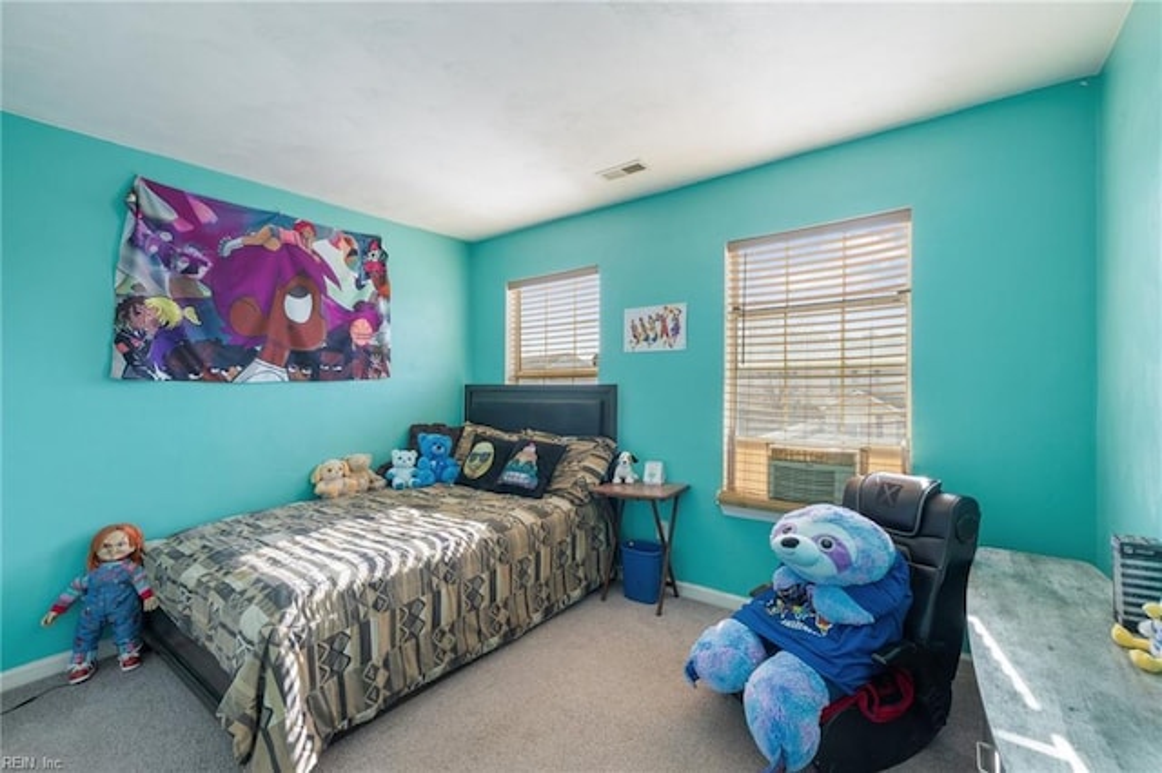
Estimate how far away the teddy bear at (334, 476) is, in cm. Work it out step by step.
Edges: (310, 481), (357, 481)
True size ~ 31.8 cm
Apparent size = 357 - 310 = 47 px
Focal length ~ 500 px
Distance = focal length * true size / apparent size = 500 * 31.8 / 47 = 338.3 cm
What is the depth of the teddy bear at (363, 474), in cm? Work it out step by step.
Edges: (352, 454), (373, 490)
True size ~ 29.6 cm
Apparent size = sqrt((373 - 352)**2 + (490 - 454)**2) = 42 px
Distance = focal length * true size / apparent size = 500 * 29.6 / 42 = 352.4 cm
